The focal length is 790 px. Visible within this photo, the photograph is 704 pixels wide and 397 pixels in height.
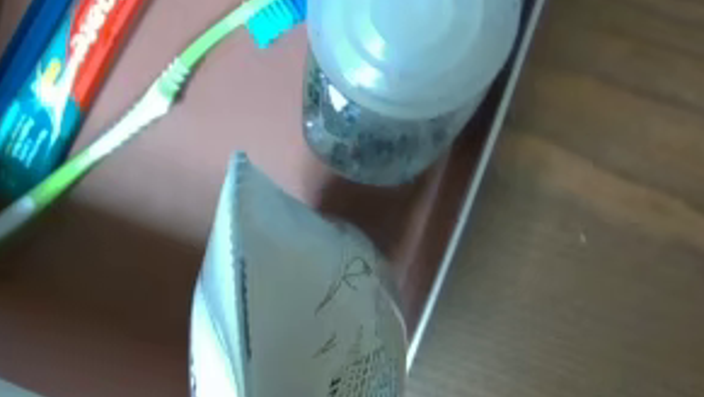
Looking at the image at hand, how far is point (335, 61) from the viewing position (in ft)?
0.448

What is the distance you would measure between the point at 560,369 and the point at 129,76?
0.201 metres

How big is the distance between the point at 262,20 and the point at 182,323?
12.5 cm

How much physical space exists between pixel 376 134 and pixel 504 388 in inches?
6.46

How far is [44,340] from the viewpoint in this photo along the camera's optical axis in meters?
0.278

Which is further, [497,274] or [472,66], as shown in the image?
[497,274]

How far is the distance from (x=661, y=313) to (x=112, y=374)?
0.202 meters

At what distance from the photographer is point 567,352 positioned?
1.009ft

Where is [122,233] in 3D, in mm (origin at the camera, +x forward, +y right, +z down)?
(311, -93, 14)

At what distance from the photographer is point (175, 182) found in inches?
12.09

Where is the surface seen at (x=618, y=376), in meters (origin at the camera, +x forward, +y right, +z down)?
(0.307, 0.099, 0.067)

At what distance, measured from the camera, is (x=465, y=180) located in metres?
0.220

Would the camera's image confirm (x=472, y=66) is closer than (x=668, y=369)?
Yes

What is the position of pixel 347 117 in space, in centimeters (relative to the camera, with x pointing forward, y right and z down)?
(18.3, -0.1, -1.9)

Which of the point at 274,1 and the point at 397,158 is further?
the point at 274,1

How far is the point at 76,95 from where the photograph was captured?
29.2cm

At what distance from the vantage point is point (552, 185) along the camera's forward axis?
0.979 feet

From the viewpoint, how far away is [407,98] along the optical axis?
0.136m

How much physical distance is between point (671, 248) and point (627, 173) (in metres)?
0.032

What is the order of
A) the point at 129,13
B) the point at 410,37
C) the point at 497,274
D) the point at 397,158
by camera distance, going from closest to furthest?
the point at 410,37, the point at 397,158, the point at 129,13, the point at 497,274

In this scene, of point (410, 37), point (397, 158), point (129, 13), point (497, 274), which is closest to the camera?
point (410, 37)

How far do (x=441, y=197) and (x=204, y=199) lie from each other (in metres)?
0.094

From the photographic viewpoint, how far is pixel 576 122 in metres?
0.294
